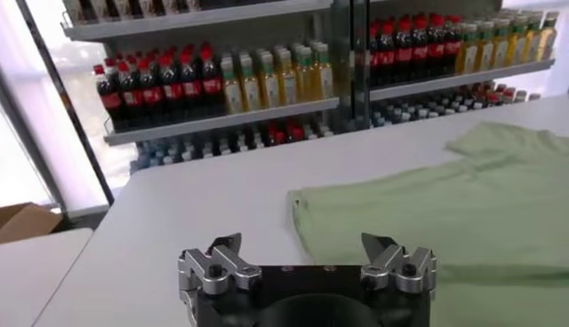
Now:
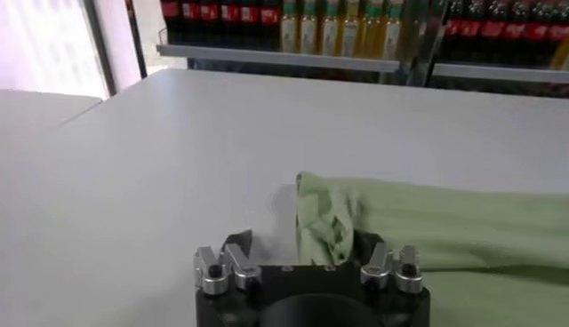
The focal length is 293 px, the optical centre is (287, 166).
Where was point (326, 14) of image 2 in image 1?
[264, 72]
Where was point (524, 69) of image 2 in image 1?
[438, 80]
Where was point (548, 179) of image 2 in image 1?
[507, 190]
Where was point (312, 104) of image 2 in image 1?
[294, 173]
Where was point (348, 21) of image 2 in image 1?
[285, 74]
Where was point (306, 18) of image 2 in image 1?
[247, 79]
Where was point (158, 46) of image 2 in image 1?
[106, 138]
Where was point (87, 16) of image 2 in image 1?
[9, 120]
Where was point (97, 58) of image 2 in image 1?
[29, 159]
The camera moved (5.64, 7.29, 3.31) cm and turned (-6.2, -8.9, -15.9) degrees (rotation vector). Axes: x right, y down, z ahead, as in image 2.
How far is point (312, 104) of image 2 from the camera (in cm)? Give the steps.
Match in image 1: (294, 173)
Lens distortion: small
With the camera's turn undone = (294, 173) rotated by (6.2, 8.9, 15.9) degrees = (342, 150)
Shift in y = 150 - 104 = 46 px
Pixels from centre = 150 - 166 = -16 px
Depth = (focal length · move down - pixels from centre · move ahead) / shift = (293 · 7.29 - (-16) · 3.31) / 46 = (2135.97 - (-52.96)) / 46 = 2188.93 / 46 = 47.6 cm
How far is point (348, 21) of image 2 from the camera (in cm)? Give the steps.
Match in image 1: (285, 74)
Lens distortion: small
With the camera's turn undone = (285, 74) rotated by (6.2, 8.9, 15.9) degrees = (363, 46)
Shift in y = 46 - 21 = 25 px
Pixels from centre = 46 - 166 = -120 px
Depth = (focal length · move down - pixels from centre · move ahead) / shift = (293 · 7.29 - (-120) · 3.31) / 25 = (2135.97 - (-397.2)) / 25 = 2533.17 / 25 = 101.3 cm
